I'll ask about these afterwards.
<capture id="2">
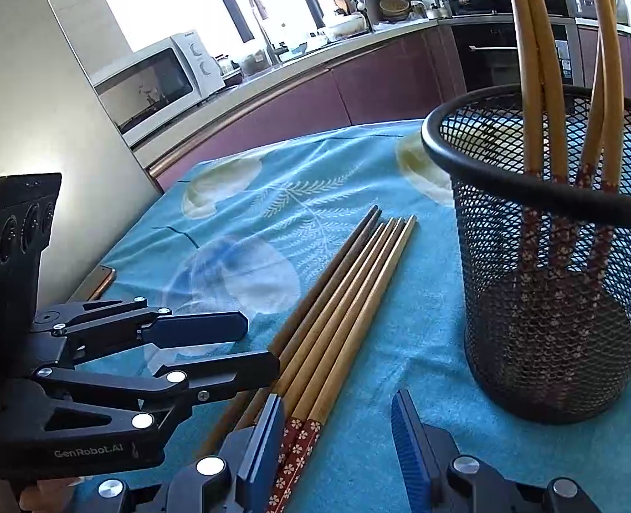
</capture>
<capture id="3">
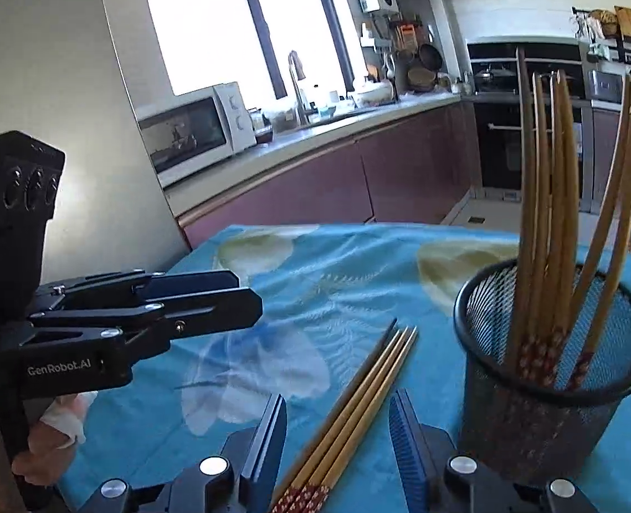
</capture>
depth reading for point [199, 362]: 0.30 m
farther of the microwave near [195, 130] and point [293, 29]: point [293, 29]
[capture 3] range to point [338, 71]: 2.23 m
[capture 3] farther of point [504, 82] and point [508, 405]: point [504, 82]
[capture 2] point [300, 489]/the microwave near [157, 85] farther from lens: the microwave near [157, 85]
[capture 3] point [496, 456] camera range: 0.12 m
